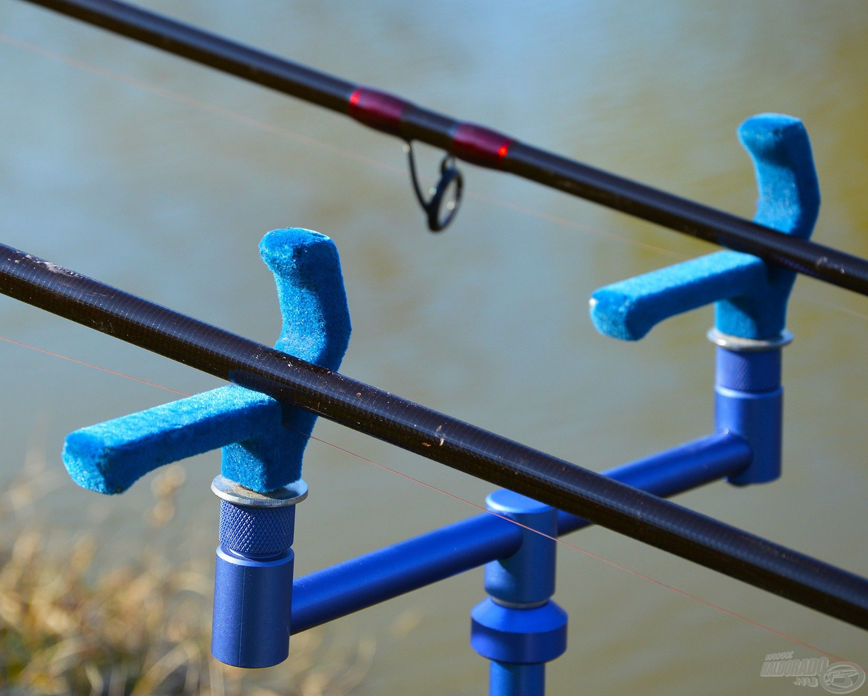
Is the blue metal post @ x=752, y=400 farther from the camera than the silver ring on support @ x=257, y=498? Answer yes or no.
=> Yes.
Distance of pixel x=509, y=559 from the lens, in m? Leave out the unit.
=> 0.482
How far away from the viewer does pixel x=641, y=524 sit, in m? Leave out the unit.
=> 0.391
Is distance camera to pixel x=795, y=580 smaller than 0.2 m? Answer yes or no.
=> No.
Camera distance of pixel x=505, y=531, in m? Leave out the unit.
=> 0.474
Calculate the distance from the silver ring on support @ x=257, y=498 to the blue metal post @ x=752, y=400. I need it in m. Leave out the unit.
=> 0.189
